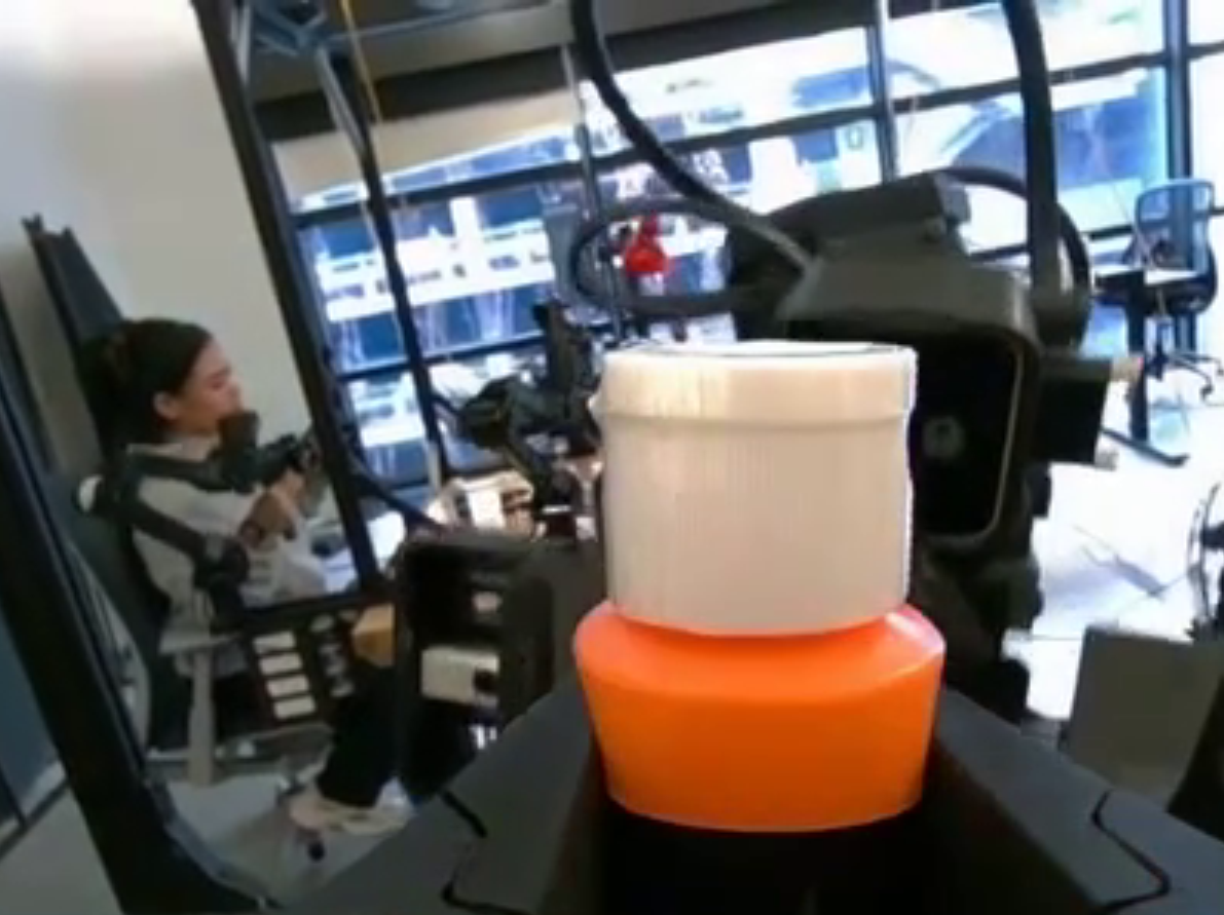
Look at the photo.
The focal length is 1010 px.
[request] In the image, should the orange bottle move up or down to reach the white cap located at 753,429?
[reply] Up
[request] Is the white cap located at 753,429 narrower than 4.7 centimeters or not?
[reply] Yes
